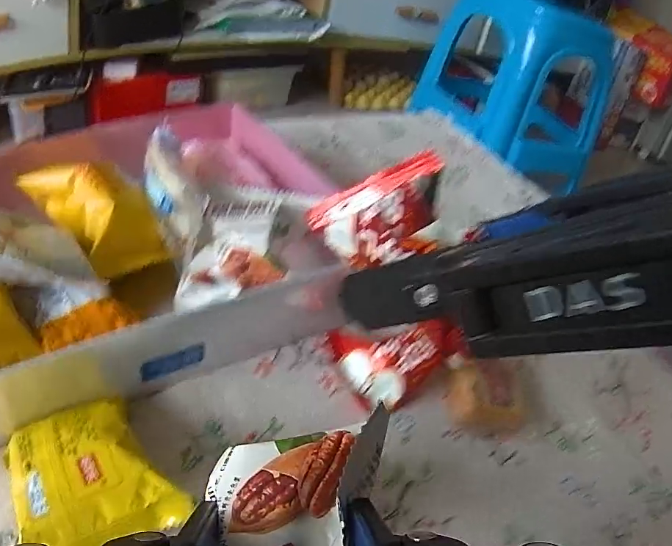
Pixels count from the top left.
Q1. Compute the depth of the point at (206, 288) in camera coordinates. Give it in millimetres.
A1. about 277 millimetres

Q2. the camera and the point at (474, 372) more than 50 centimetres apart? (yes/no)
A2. no

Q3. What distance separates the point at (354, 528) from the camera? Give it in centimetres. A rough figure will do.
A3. about 12 centimetres

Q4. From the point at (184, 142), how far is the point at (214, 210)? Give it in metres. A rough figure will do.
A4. about 0.13 metres

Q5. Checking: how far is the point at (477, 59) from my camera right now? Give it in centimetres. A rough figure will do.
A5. about 143 centimetres

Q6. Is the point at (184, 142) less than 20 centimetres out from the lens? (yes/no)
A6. no

